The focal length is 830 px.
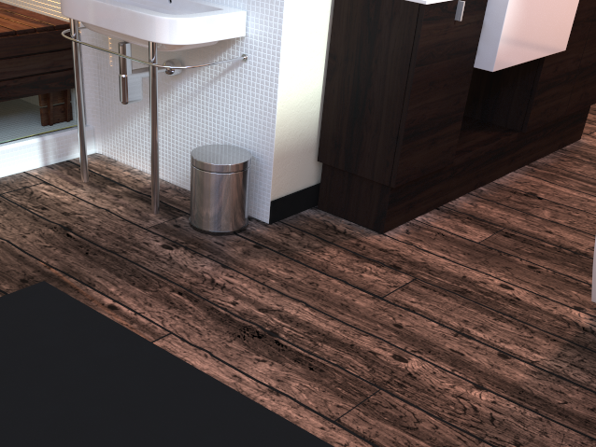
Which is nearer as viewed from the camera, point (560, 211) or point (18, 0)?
point (18, 0)

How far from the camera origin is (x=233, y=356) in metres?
2.33

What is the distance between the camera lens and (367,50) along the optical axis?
2.93 meters

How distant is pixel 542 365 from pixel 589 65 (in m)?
2.12

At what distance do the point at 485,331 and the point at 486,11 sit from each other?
121cm

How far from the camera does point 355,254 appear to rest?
2977 mm

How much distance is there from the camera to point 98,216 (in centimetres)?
311

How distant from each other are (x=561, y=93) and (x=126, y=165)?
201cm

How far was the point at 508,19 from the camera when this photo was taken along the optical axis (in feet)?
9.97

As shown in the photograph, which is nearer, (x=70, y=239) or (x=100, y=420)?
(x=100, y=420)

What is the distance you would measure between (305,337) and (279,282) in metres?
0.34

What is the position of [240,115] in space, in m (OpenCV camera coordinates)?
(-0.21, -0.39, 3.07)

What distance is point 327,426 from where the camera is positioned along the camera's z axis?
2.07m

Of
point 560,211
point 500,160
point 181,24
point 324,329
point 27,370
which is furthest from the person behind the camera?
point 500,160

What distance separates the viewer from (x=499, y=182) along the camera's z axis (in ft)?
12.3

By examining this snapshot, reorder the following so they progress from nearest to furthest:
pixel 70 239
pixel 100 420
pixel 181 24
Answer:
pixel 100 420, pixel 181 24, pixel 70 239

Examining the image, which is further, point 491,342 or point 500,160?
point 500,160

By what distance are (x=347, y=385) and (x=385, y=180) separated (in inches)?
40.3

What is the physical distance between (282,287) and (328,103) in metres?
0.78

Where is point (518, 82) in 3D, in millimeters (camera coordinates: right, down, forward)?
(971, -615, 3715)

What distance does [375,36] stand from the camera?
2.90 metres

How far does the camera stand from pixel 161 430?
2.65 ft

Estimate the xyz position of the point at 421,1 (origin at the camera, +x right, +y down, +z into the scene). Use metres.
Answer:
(0.40, -0.71, 2.74)
